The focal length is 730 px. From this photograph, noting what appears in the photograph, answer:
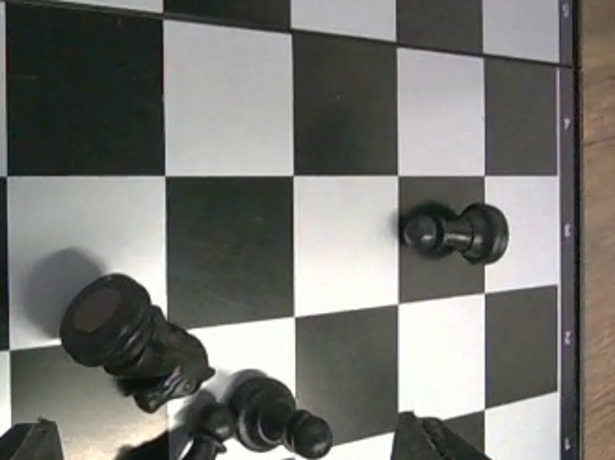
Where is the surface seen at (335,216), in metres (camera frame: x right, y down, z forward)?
(0.006, -0.003, 0.171)

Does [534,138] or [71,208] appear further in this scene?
[534,138]

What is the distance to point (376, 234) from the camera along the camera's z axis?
17.9 cm

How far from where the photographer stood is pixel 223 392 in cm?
15.5

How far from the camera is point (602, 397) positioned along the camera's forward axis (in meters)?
0.267

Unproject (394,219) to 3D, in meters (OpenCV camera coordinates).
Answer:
(0.021, -0.003, 0.183)

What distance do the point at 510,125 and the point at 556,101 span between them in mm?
22

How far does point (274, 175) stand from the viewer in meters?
0.160

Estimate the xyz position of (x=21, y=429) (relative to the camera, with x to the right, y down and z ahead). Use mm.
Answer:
(-34, 24, 84)

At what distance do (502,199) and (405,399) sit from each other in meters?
0.061

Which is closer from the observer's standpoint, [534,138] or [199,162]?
[199,162]

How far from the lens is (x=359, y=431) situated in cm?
17.9

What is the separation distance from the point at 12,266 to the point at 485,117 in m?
0.130

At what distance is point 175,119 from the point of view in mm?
145

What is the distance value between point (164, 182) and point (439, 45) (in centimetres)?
8.5

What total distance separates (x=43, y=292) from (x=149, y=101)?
0.043 meters

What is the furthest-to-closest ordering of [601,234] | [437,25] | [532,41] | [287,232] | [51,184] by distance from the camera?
[601,234]
[532,41]
[437,25]
[287,232]
[51,184]

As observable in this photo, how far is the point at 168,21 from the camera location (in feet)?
0.470

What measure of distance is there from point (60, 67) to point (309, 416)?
3.33 inches

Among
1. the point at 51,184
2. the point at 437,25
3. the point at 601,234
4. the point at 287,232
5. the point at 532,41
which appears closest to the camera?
the point at 51,184

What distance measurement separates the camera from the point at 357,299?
176 millimetres

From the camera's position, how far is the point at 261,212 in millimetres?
159
